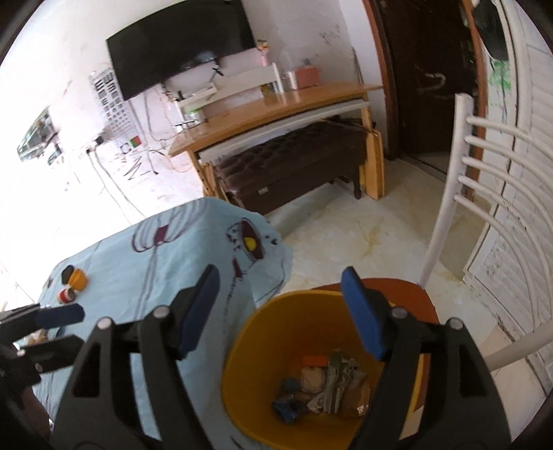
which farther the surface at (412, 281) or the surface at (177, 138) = the surface at (177, 138)
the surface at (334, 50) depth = 51.5 inches
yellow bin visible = yes
